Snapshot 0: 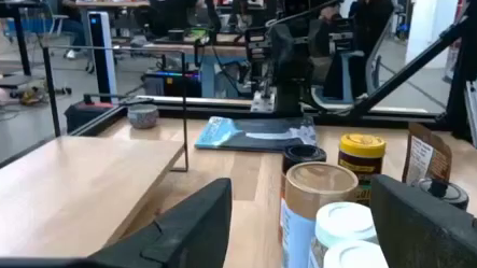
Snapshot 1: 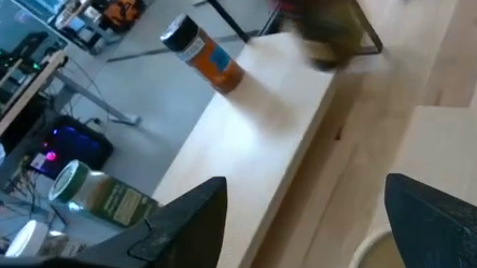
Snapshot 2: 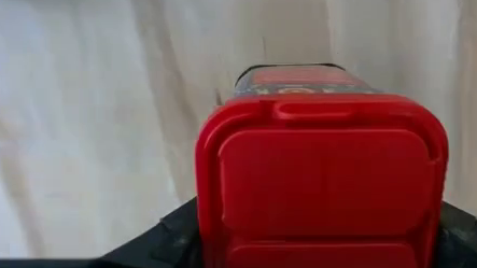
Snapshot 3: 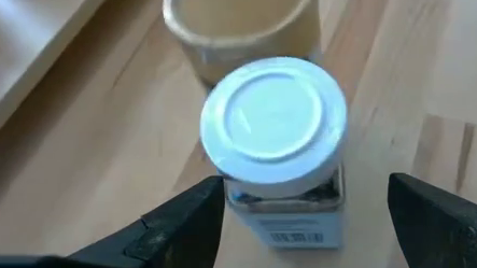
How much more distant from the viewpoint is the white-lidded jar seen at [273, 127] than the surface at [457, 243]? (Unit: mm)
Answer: 36 mm
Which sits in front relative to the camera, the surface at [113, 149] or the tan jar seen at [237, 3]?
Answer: the tan jar seen at [237, 3]
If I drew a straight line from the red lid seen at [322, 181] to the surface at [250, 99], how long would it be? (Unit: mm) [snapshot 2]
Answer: 20 mm
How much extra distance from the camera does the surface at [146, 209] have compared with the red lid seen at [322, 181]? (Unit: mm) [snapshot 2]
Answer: 137 mm
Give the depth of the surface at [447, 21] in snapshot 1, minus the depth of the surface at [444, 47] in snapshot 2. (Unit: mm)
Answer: 175 mm
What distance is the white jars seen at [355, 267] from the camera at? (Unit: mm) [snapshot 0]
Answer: 195 mm
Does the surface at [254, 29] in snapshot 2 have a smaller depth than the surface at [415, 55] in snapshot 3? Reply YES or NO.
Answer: YES
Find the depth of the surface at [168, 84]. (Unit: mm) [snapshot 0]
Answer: 2643 mm
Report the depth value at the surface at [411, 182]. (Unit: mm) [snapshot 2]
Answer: 62 mm
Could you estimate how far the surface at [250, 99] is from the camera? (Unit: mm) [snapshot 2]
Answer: 64 mm
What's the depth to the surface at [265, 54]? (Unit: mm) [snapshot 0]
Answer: 599 mm
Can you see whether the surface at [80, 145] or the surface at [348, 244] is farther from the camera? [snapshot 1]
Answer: the surface at [80, 145]
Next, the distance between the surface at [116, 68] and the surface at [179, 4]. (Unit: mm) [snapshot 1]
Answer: 1252 mm
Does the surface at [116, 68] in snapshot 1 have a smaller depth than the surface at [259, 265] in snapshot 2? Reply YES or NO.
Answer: NO
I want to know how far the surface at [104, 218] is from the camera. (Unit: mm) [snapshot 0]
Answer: 359 mm
